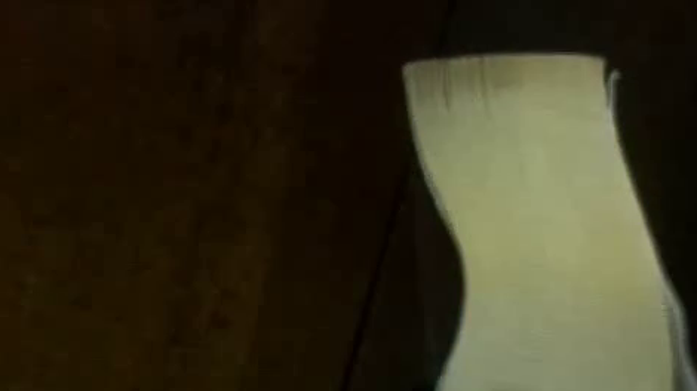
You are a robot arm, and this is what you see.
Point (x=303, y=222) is 0.0 centimeters above the tabletop.
